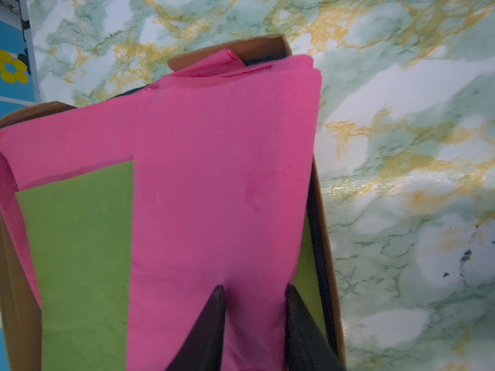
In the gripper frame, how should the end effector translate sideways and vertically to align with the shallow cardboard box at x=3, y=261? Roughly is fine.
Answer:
7 inches to the left and 1 inch down
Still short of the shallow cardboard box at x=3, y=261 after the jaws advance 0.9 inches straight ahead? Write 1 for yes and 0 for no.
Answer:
1
